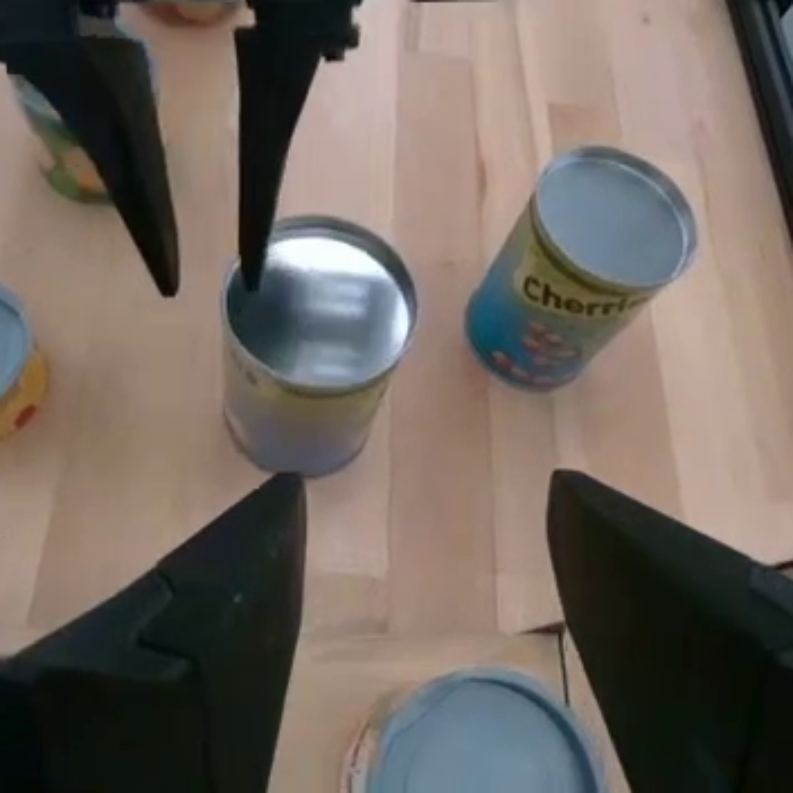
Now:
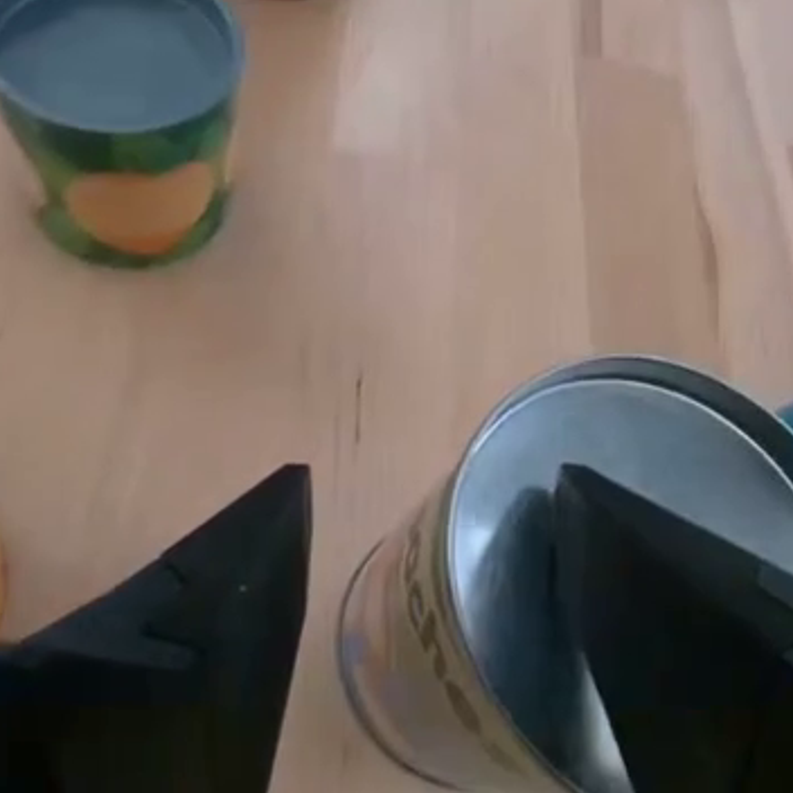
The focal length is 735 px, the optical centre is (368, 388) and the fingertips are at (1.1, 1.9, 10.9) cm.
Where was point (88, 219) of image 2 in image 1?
[77, 174]
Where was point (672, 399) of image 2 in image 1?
[344, 242]
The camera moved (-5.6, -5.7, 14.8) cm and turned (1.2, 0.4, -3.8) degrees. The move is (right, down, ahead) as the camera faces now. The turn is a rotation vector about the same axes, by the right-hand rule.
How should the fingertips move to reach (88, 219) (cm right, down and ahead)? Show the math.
Match in image 1: (77, 174)
Lens distortion: small
Without the rotation = (77, 174) rotated by (-1.2, -0.4, 3.8) degrees = (87, 171)
Disparity in y = 171 - 219 = -48 px
Pixels from centre = 171 - 388 = -217 px
Depth = (focal length * move down - pixels from centre * move ahead) / disparity = (735 * (-5.7) - (-217) * 14.8) / (-48) = (-4189.5 - (-3211.6)) / (-48) = -977.9 / (-48) = 20.4 cm
Right of the camera = (x - centre x) * depth / focal length = (88 - 368) * 20.4 / 735 = -7.8 cm
Down from the camera = (y - centre y) * depth / focal length = (219 - 388) * 20.4 / 735 = -4.7 cm
From the fingertips = (right, down, depth) - fingertips = (-7.8, -4.7, 20.4) - (1.1, 1.9, 10.9) = (-8.9, -6.6, 9.5) cm
Between the fingers? no
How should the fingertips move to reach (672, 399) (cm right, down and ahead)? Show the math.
Match in image 1: (344, 242)
Lens distortion: small
Without the rotation = (344, 242) rotated by (-1.2, -0.4, 3.8) degrees = (348, 256)
Disparity in x = 348 - 672 = -324 px
Pixels from centre = 348 - 368 = -20 px
Depth = (focal length * move right - pixels from centre * move ahead) / disparity = (735 * (-5.6) - (-20) * 14.8) / (-324) = (-4116 - (-296)) / (-324) = -3820 / (-324) = 11.8 cm
Right of the camera = (x - centre x) * depth / focal length = (672 - 368) * 11.8 / 735 = 4.9 cm
Down from the camera = (y - centre y) * depth / focal length = (399 - 388) * 11.8 / 735 = 0.2 cm
From the fingertips = (right, down, depth) - fingertips = (4.9, 0.2, 11.8) - (1.1, 1.9, 10.9) = (3.8, -1.7, 0.9) cm
Between the fingers? maybe
